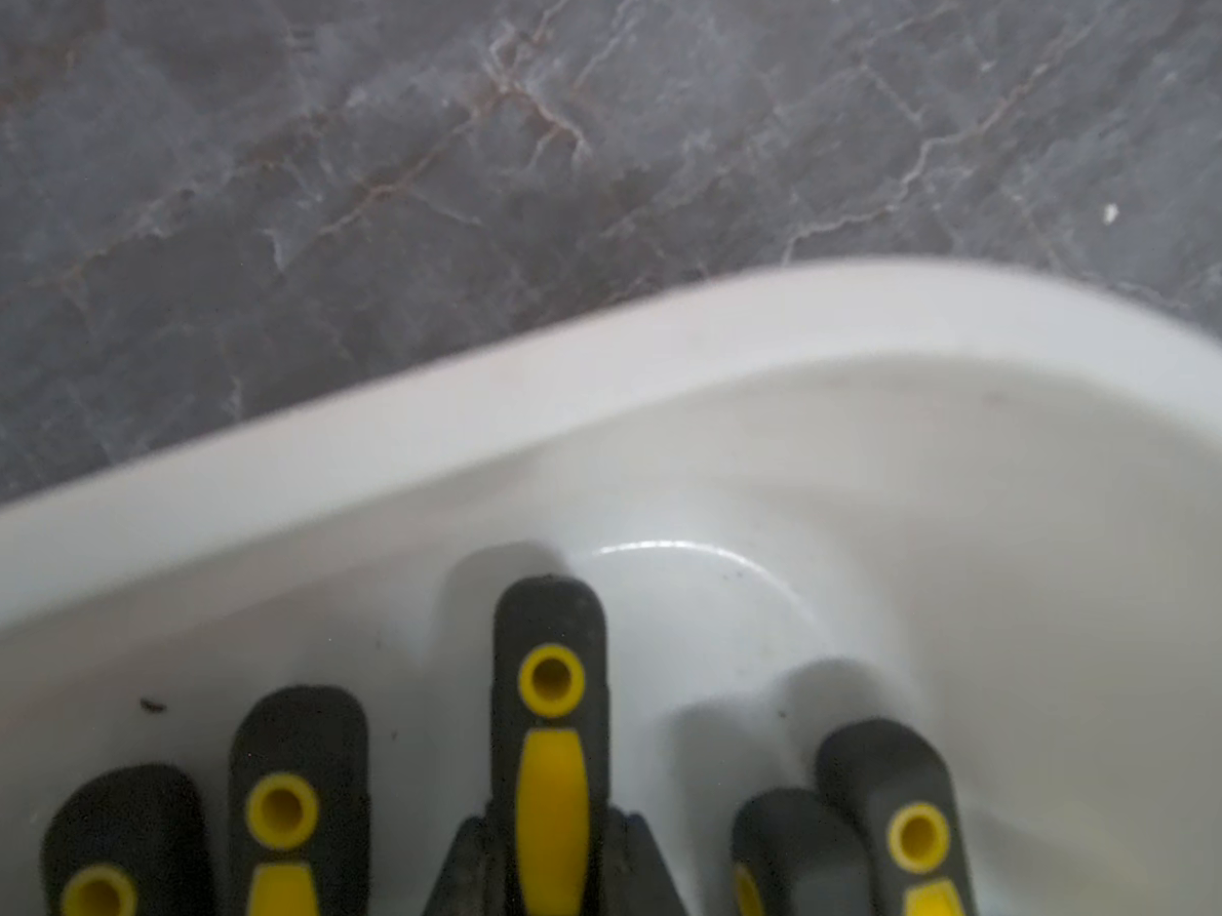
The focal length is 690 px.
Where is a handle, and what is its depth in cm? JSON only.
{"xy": [299, 779], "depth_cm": 8.3}
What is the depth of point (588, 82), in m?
0.109
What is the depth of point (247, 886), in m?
0.082
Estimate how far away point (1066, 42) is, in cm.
11.7
